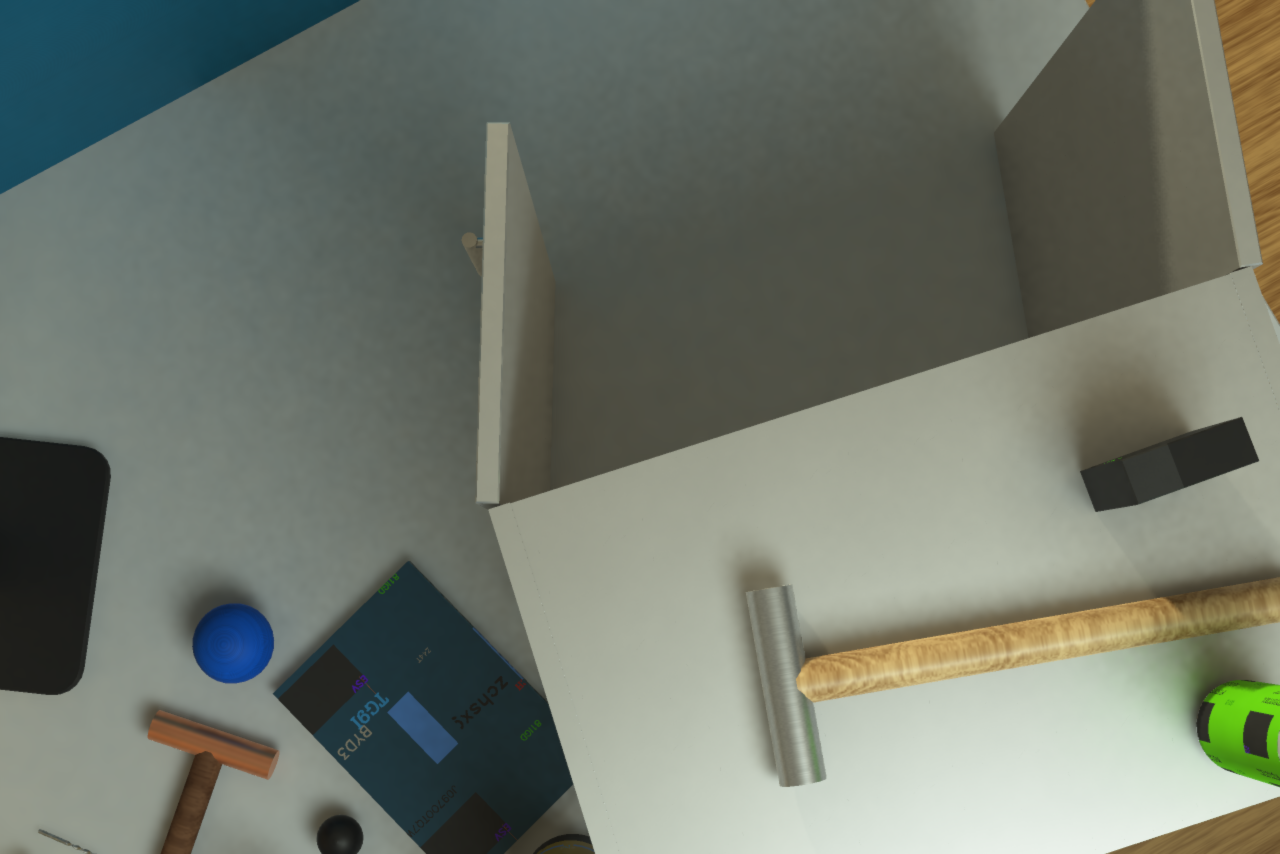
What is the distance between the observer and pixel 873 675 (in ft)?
3.130

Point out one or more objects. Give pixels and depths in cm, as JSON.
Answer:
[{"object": "hammer", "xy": [964, 654], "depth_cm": 95.5}, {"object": "book", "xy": [431, 721], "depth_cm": 148.7}]

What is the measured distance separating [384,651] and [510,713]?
12.3 cm

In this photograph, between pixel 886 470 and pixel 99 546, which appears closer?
pixel 886 470

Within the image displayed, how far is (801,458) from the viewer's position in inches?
39.03

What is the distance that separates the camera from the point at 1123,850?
241.3cm

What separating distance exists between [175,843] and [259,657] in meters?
0.178

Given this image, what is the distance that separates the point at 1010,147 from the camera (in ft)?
4.901

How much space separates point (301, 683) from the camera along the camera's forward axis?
1.490 meters

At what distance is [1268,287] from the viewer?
2489mm

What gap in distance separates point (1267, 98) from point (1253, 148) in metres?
0.079

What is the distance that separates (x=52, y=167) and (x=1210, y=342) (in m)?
1.042

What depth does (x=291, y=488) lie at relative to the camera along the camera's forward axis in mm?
1520

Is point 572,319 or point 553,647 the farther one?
point 572,319

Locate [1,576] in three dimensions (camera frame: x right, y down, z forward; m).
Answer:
(-0.562, 0.131, 1.503)

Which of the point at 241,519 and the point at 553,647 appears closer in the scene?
the point at 553,647

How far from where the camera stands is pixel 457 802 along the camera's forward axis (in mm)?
1480

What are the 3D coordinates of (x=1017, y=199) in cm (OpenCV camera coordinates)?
(33.0, -19.9, 149.6)
